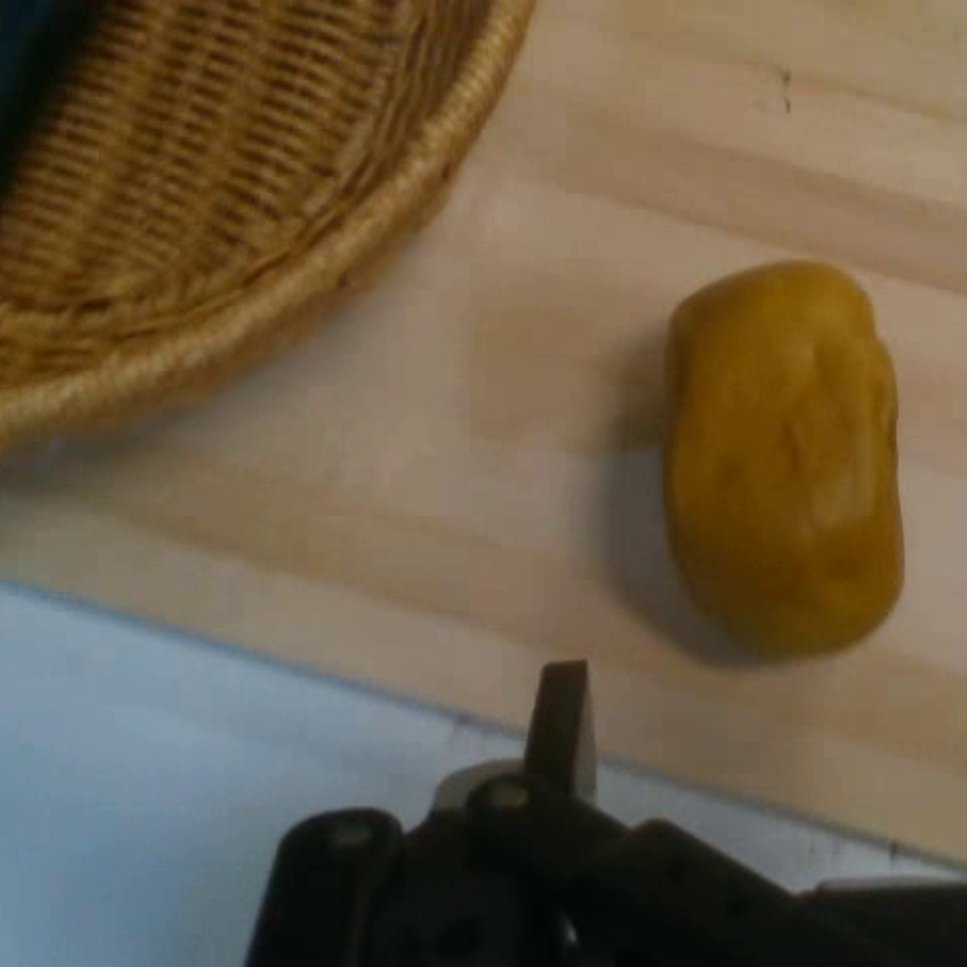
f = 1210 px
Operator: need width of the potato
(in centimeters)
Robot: roughly 4.9 centimetres
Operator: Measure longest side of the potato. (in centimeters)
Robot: My estimate is 8.5 centimetres.
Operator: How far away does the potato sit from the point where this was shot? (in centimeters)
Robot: Maybe 24.7 centimetres.
